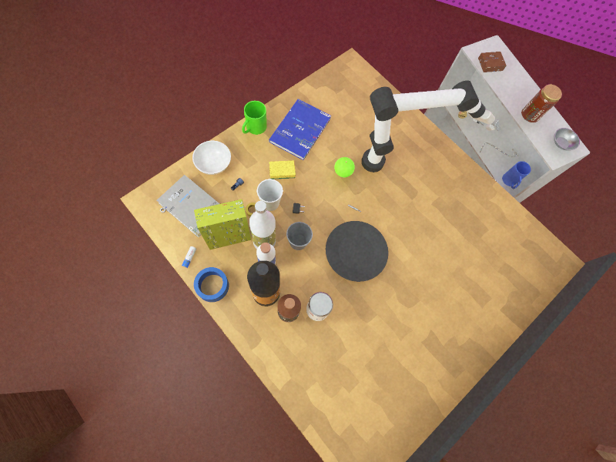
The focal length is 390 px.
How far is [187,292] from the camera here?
2038mm

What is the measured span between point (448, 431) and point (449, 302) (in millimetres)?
394

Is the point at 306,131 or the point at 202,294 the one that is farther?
the point at 306,131

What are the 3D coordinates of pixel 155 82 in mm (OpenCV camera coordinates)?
(-956, -932, 2464)

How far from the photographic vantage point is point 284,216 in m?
1.366

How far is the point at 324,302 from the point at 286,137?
0.645 m

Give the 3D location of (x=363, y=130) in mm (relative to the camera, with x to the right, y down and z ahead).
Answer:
(212, -387, 1509)

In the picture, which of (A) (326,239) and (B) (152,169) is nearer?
(A) (326,239)

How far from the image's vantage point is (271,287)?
3.399 ft

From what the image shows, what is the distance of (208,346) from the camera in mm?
1955

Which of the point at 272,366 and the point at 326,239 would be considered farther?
the point at 326,239

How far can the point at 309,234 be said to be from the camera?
1286 mm

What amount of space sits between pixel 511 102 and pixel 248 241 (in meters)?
1.153

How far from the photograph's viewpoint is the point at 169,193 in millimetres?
1338

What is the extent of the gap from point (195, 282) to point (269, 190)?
1.283ft

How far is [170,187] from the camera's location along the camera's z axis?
1346 mm

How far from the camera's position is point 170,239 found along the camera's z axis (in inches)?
51.61
